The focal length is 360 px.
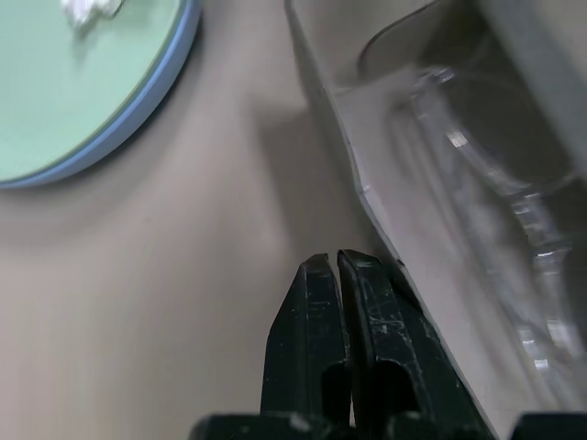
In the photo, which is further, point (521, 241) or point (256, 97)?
point (256, 97)

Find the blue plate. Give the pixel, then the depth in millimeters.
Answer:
(148, 95), 158 millimeters

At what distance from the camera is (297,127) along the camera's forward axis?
151 millimetres

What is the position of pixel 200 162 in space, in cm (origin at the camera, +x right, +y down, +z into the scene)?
(-4.1, -2.6, 16.1)

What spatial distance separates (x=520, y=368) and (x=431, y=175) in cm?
6.9

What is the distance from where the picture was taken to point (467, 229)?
0.120 m

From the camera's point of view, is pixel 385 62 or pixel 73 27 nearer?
pixel 385 62

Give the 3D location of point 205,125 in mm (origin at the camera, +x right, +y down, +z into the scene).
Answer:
(-39, -44, 164)

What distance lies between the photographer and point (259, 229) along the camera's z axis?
14.7 cm

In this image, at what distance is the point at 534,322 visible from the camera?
0.384ft

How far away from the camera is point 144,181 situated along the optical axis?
0.552 ft

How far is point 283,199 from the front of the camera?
0.147 metres

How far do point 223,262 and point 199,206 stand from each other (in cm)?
2.8

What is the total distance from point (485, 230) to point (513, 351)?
40 millimetres

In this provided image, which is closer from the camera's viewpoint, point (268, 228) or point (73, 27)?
point (268, 228)

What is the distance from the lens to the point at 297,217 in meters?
0.144

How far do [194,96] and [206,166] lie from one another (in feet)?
0.117

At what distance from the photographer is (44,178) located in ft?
0.557
